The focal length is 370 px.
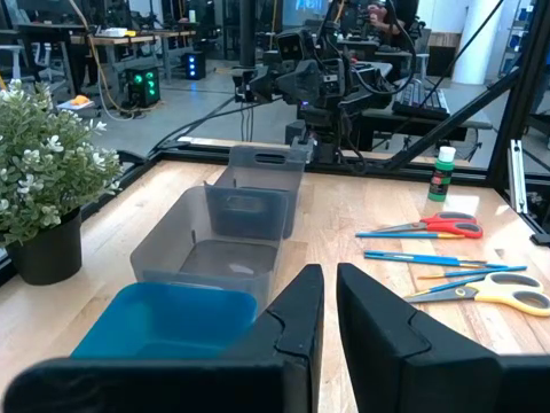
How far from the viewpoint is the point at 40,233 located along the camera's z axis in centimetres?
40.6

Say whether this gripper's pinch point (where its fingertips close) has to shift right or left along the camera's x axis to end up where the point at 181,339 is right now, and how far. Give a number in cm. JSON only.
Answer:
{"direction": "left", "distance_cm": 10.9}

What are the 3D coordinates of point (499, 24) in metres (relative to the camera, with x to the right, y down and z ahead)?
(2.806, -2.276, 4.492)

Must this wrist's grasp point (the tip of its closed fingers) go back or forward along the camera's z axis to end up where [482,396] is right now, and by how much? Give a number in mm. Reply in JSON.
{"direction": "back", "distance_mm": 72}

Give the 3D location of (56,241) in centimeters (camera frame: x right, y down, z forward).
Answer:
(-24.4, 3.9, 42.5)

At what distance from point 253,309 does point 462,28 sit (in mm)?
5388

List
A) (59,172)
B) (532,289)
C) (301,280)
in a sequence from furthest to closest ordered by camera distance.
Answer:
(532,289), (59,172), (301,280)

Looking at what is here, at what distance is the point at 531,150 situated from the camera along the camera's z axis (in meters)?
3.324

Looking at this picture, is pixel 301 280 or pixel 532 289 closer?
pixel 301 280

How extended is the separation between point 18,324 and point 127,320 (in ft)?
0.446

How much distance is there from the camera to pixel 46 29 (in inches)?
143.38

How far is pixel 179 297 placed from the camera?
14.10 inches

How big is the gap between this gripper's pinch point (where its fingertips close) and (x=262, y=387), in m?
0.076

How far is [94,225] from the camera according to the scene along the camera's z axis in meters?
0.574

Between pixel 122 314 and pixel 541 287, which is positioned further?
pixel 541 287

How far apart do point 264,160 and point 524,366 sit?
67.3cm

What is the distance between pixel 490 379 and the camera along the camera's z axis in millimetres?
35

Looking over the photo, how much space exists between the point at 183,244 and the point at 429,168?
560 millimetres

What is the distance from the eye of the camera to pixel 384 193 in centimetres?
71.2

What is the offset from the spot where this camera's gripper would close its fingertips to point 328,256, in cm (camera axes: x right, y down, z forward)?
(5.9, 5.0, 40.8)

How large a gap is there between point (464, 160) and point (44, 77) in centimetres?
419.9

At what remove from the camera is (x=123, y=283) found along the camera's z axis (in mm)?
452

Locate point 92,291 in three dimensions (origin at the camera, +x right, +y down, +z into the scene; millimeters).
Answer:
(-212, 99, 438)

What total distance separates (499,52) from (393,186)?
5.083 meters

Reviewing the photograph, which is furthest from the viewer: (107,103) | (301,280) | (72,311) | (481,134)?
(107,103)

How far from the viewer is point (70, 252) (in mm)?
448

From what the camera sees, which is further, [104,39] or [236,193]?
[104,39]
